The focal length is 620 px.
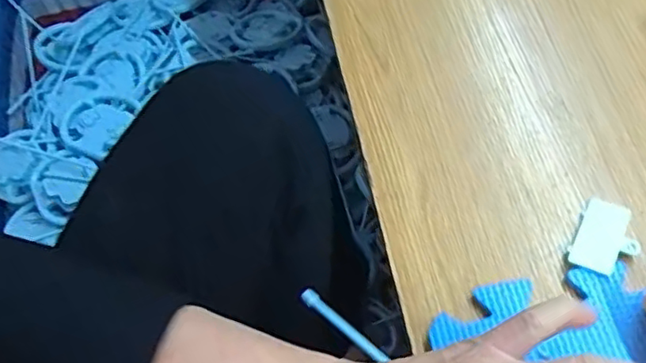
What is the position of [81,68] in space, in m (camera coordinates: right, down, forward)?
(-0.352, -0.164, 0.962)

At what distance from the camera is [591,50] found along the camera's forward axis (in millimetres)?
437

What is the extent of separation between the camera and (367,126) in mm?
421

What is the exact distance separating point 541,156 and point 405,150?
0.290ft

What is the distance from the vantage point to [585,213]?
0.369 m

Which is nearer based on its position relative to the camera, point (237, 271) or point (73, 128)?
point (237, 271)

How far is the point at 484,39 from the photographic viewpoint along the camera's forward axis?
45.9 centimetres

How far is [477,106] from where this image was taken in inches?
16.85

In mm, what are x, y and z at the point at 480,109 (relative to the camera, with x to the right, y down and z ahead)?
(111, -49, 426)

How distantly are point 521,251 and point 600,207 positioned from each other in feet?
0.194

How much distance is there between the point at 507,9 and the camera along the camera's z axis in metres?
0.471

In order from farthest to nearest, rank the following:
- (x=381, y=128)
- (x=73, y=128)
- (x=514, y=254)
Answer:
1. (x=73, y=128)
2. (x=381, y=128)
3. (x=514, y=254)

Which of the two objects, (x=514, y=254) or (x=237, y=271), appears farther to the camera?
(x=237, y=271)

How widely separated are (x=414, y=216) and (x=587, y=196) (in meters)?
0.109

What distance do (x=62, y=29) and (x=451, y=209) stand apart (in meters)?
0.837

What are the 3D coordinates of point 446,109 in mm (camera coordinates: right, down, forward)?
(87, -49, 431)

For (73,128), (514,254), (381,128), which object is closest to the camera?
(514,254)

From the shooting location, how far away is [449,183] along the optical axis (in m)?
0.395

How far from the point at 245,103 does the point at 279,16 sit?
0.582 metres

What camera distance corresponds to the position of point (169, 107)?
438 millimetres

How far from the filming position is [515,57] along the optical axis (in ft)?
1.460

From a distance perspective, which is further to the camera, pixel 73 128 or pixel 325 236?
pixel 73 128

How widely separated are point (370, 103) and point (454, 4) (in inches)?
4.64
